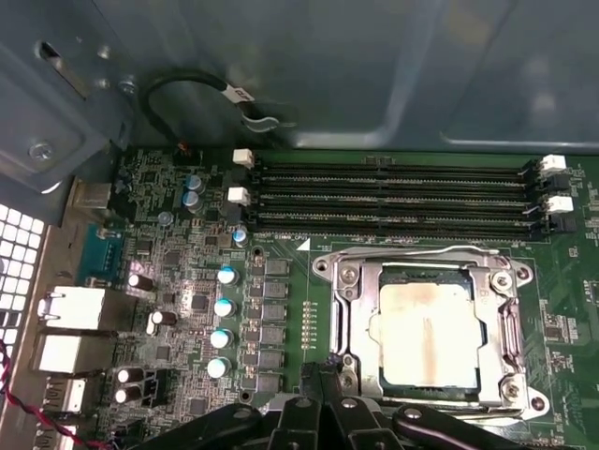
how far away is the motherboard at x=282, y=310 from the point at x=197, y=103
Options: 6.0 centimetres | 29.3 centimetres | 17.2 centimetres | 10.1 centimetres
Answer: 10.1 centimetres
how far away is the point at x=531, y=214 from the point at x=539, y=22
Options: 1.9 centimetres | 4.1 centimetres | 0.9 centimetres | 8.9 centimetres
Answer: 8.9 centimetres
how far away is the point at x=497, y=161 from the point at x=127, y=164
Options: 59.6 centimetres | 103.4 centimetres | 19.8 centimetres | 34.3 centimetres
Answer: 19.8 centimetres
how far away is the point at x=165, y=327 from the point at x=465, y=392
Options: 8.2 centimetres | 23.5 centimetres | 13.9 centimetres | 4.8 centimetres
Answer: 13.9 centimetres
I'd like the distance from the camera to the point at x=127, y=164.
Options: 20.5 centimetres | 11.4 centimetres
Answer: 20.5 centimetres
